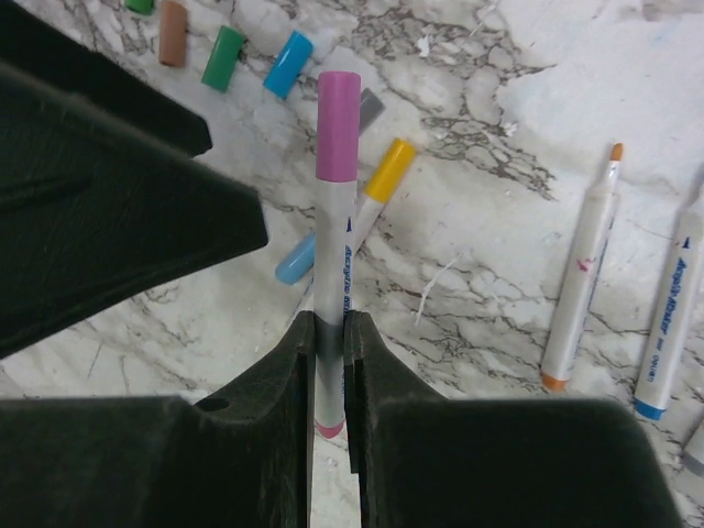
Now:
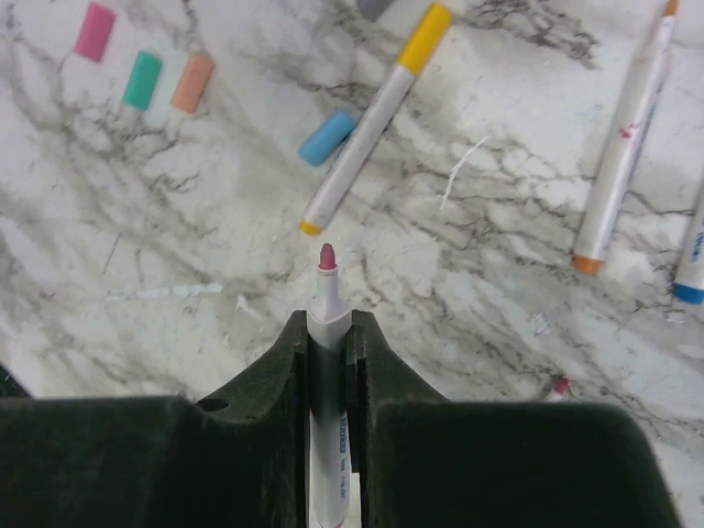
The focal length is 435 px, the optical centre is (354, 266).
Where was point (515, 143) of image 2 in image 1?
[482, 266]
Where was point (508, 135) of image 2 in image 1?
[475, 258]
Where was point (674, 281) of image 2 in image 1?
[634, 394]
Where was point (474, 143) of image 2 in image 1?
[443, 265]
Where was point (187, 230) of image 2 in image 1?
[170, 338]
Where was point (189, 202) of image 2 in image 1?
[171, 312]
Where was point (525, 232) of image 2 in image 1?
[495, 347]
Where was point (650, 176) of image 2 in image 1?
[608, 298]
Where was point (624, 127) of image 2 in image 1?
[581, 259]
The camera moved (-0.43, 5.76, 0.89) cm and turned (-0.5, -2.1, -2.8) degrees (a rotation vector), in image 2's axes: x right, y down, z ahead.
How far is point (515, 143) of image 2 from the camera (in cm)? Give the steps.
Match in image 1: (482, 266)
Lens distortion: small
Without the rotation = (482, 266) rotated by (0.5, 2.1, 2.8) degrees = (499, 269)
Shift in y = 269 − 143 = 126 px
Pixels from centre = 269 − 266 = 3 px
Depth = (focal length × move down − pixels from centre × move ahead) / shift = (435 × 5.76 − 3 × 0.89) / 126 = (2505.6 − 2.67) / 126 = 2502.93 / 126 = 19.9 cm
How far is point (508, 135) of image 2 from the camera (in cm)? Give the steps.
Match in image 1: (475, 258)
Lens distortion: small
Without the rotation = (475, 258) rotated by (0.5, 2.1, 2.8) degrees = (493, 260)
Shift in y = 260 − 135 = 125 px
Pixels from centre = 260 − 266 = -6 px
Depth = (focal length × move down − pixels from centre × move ahead) / shift = (435 × 5.76 − (-6) × 0.89) / 125 = (2505.6 − (-5.34)) / 125 = 2510.94 / 125 = 20.1 cm
